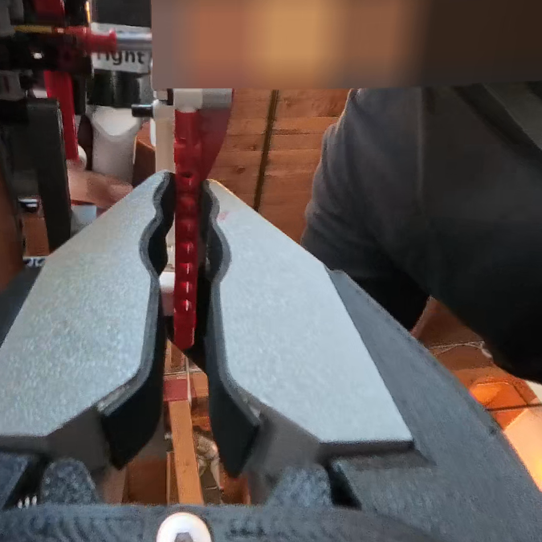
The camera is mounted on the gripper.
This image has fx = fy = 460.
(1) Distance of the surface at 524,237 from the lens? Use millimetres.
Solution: roughly 305 mm
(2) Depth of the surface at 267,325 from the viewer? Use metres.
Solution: roughly 0.085 m
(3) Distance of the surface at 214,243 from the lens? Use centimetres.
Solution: roughly 10.6 cm
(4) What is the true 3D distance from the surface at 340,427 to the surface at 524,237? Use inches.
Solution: roughly 10.8 in
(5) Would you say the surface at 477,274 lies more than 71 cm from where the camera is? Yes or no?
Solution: no
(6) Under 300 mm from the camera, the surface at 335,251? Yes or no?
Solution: no
